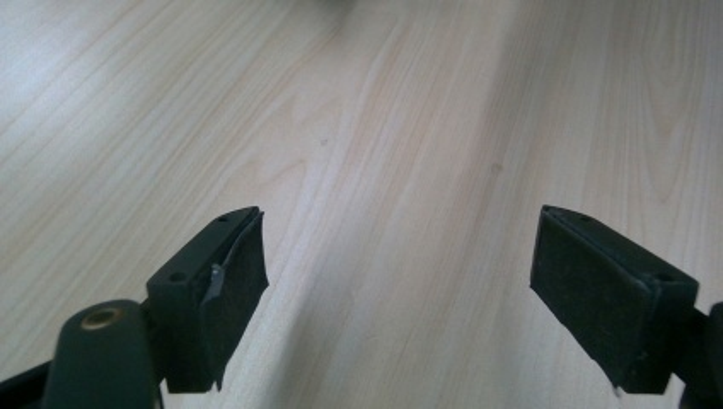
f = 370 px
> ok so the spot at (289, 305) and the spot at (556, 89), which one is further away from the camera in this shot
spot at (556, 89)
> Identify whichever of the spot at (249, 374) and the spot at (87, 21) lies farther from the camera.
spot at (87, 21)
> The spot at (145, 33) further away than the spot at (418, 236)?
yep
> Let me know the depth of the spot at (546, 343). (in m) Number only.
0.148
